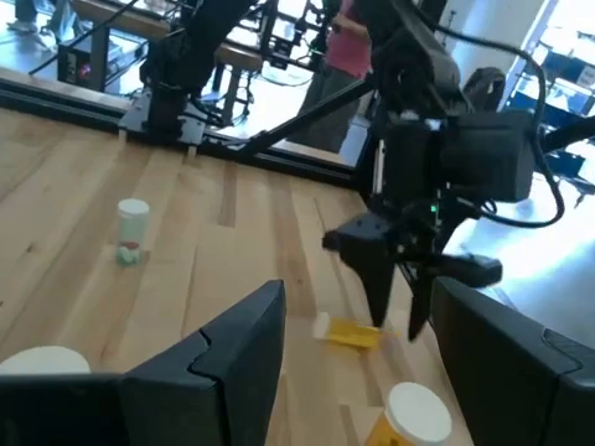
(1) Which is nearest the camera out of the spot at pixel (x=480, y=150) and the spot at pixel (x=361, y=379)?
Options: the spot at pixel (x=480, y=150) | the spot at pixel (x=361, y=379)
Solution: the spot at pixel (x=480, y=150)
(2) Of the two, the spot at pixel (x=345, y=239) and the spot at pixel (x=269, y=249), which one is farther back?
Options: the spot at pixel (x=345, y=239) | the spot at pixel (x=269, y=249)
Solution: the spot at pixel (x=269, y=249)
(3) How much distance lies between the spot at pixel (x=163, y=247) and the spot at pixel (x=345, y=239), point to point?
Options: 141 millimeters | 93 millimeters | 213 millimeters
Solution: 213 millimeters
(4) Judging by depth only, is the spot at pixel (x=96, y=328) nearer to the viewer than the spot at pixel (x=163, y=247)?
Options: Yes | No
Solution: Yes
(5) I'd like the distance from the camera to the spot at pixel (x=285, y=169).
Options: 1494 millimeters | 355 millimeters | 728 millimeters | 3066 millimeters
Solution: 728 millimeters
